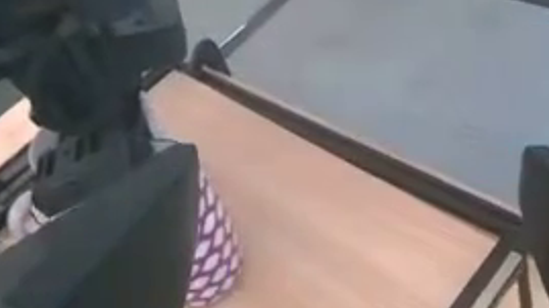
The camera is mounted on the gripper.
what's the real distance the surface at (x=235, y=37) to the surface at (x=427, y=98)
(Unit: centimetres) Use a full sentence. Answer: The actual distance between the surface at (x=235, y=37) and the surface at (x=427, y=98) is close to 72.9 cm.
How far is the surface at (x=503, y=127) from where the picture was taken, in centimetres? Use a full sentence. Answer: Along the camera's viewing axis, the surface at (x=503, y=127) is 171.1 cm out.
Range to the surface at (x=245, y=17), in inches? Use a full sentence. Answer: In camera coordinates, the surface at (x=245, y=17) has a depth of 89.9 in.
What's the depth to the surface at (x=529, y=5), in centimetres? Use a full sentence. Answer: The surface at (x=529, y=5) appears at a camera distance of 195.4 cm.
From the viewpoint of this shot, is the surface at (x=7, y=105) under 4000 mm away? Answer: yep
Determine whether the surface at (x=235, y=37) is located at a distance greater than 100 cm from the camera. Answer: yep
